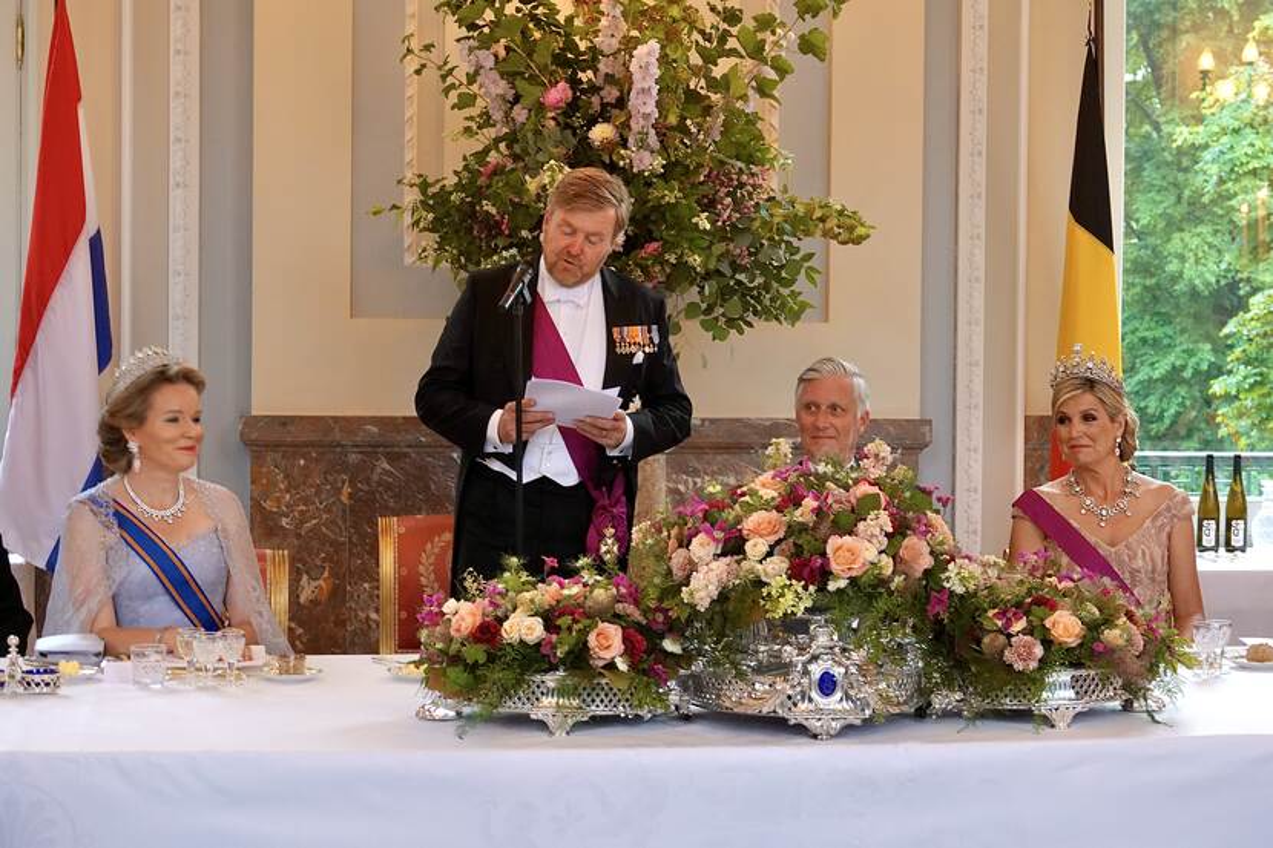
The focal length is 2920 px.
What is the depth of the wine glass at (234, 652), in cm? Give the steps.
Opposite edges: (231, 628), (235, 682)
Physical span ≈ 9.3 cm
Span in pixels = √((235 - 231)² + (682 - 628)²) = 54 px
Distance from the camera = focal length × physical span / span in pixels = 2920 × 9.3 / 54 = 502.9 cm
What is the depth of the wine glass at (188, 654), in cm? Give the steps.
Opposite edges: (187, 628), (186, 684)
Physical span ≈ 9.6 cm
Span in pixels = √((187 - 186)² + (684 - 628)²) = 56 px
Distance from the camera = focal length × physical span / span in pixels = 2920 × 9.6 / 56 = 500.6 cm
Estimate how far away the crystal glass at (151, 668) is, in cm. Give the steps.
Opposite edges: (148, 643), (148, 687)
Physical span ≈ 7.5 cm
Span in pixels = 687 - 643 = 44 px
Distance from the camera = focal length × physical span / span in pixels = 2920 × 7.5 / 44 = 497.7 cm
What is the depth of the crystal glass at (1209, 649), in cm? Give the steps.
Opposite edges: (1211, 619), (1211, 678)
Physical span ≈ 10.7 cm
Span in pixels = 678 - 619 = 59 px
Distance from the camera = focal length × physical span / span in pixels = 2920 × 10.7 / 59 = 529.6 cm
